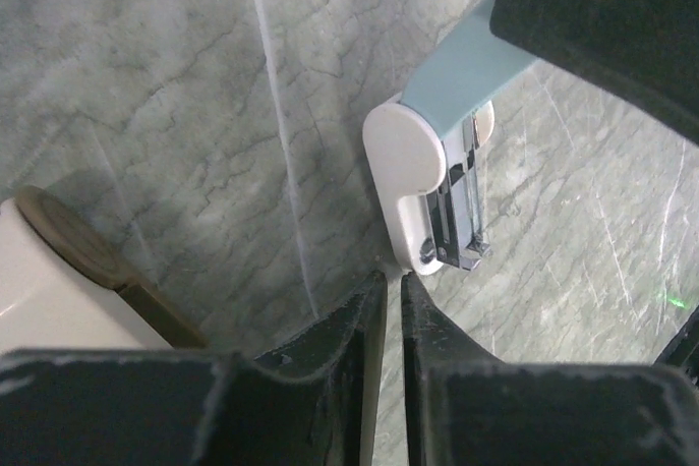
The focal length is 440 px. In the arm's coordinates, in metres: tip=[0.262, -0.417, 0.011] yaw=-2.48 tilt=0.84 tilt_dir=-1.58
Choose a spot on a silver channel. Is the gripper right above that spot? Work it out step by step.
Silver channel: pixel (460, 218)
Where the gripper would land: (383, 272)
Gap right in the picture: about 0.011 m
Gap up in the picture: about 0.023 m
Picture right, in the arm's axes = (cos(yaw), sin(yaw)) = (cos(-2.48), sin(-2.48)) = (-0.789, -0.614)
Picture up, in the arm's axes = (-sin(yaw), cos(yaw)) = (0.614, -0.789)
Move = gap right * picture right + gap up * picture up = 0.011 * (-0.789, -0.614) + 0.023 * (0.614, -0.789) = (0.005, -0.025) m
New position = tip + move = (0.262, -0.417) + (0.005, -0.025) = (0.267, -0.442) m
Length of the move = sqrt(0.005^2 + (-0.025)^2) = 0.025 m
Lined up (within 0.02 m)? 0.025 >= 0.02, so no
